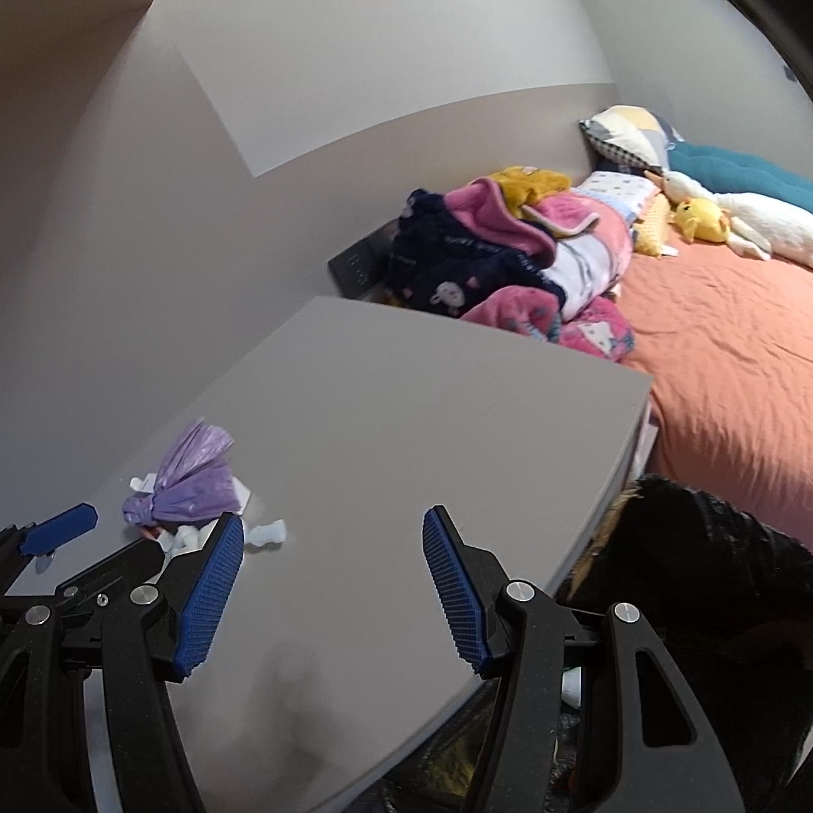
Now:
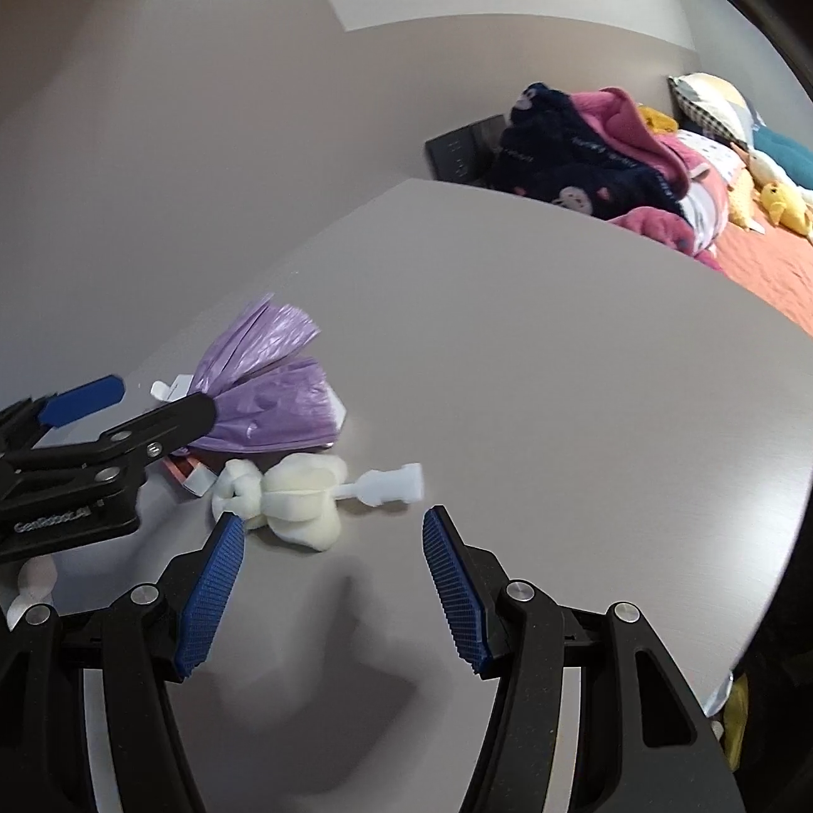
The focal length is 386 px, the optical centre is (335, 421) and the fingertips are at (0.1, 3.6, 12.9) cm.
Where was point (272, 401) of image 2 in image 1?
[202, 489]
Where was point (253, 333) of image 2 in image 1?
[192, 445]
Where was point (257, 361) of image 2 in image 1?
[194, 464]
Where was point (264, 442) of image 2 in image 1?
[200, 514]
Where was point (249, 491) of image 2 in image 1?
[191, 542]
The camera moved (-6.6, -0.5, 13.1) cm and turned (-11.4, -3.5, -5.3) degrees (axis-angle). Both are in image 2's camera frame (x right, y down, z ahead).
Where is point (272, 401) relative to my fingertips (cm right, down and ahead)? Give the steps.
Match in image 1: (202, 489)
Lens distortion: too large to triangulate
Estimated depth ≈ 20.2 cm
Right of the camera = (x - centre x) · depth / focal length = (272 - 335) · 20.2 / 386 = -3.3 cm
Down from the camera = (y - centre y) · depth / focal length = (401 - 421) · 20.2 / 386 = -1.0 cm
Offset = (right, down, depth) - fingertips = (-3.3, -1.0, 20.2) - (0.1, 3.6, 12.9) = (-3.4, -4.6, 7.3) cm
Between the fingers? no
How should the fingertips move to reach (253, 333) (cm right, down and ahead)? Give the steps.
Match in image 1: (192, 445)
Lens distortion: too large to triangulate
Estimated depth ≈ 23.4 cm
Right of the camera ≈ -5.1 cm
Down from the camera ≈ -5.5 cm
Offset = (right, down, depth) - fingertips = (-5.1, -5.5, 23.4) - (0.1, 3.6, 12.9) = (-5.2, -9.1, 10.5) cm
Between the fingers? no
